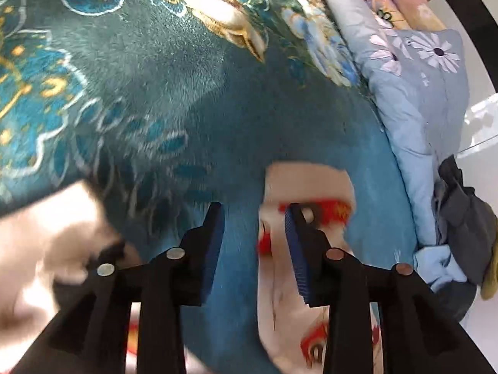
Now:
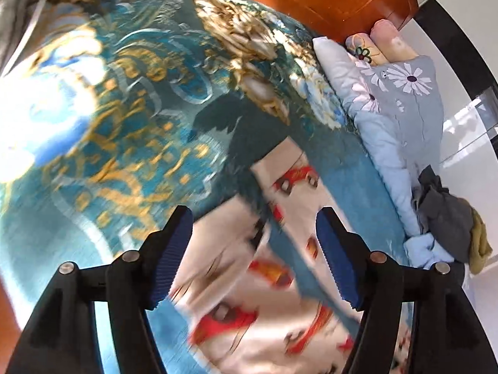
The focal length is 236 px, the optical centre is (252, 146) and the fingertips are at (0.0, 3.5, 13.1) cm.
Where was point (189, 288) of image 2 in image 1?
out of view
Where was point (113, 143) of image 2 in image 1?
out of view
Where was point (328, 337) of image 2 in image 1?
out of view
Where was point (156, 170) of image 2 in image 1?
out of view
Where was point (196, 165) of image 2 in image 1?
[34, 110]
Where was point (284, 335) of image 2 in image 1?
out of view
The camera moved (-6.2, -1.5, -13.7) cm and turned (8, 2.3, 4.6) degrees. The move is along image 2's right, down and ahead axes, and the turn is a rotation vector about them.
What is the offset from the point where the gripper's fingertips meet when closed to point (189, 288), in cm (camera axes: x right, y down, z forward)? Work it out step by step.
Same point in image 1: out of view, so can't triangulate
Depth ≈ 14.5 cm
Right of the camera ≈ -4.5 cm
Down from the camera ≈ 10.3 cm
From the fingertips = (right, down, depth) - fingertips = (-4.5, 10.3, 14.5) - (0.0, 3.5, 13.1) = (-4.5, 6.8, 1.4) cm
Between the fingers? no
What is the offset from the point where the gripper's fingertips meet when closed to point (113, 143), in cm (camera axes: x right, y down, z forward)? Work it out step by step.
Same point in image 1: out of view, so can't triangulate
Depth ≈ 16.7 cm
Right of the camera ≈ -11.2 cm
Down from the camera ≈ -0.3 cm
From the fingertips = (right, down, depth) - fingertips = (-11.2, -0.3, 16.7) - (0.0, 3.5, 13.1) = (-11.2, -3.8, 3.6) cm
Between the fingers? no
